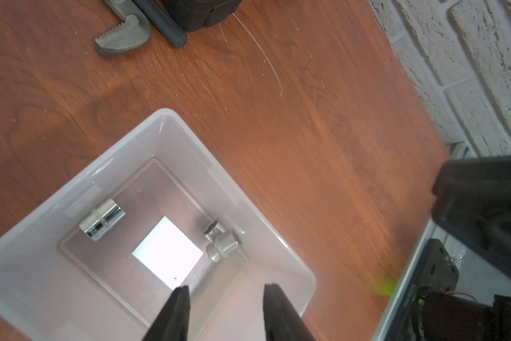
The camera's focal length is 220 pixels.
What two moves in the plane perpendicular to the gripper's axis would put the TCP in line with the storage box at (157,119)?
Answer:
4.0 cm left and 5.5 cm up
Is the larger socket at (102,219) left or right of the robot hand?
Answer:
Left
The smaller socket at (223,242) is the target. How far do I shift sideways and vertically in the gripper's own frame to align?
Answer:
0.5 cm left and 4.8 cm down
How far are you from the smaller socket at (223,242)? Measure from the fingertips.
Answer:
9.0 cm
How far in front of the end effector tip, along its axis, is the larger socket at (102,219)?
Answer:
5.8 cm
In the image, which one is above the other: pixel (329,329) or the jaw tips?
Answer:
The jaw tips
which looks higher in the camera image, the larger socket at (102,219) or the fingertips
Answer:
The larger socket at (102,219)
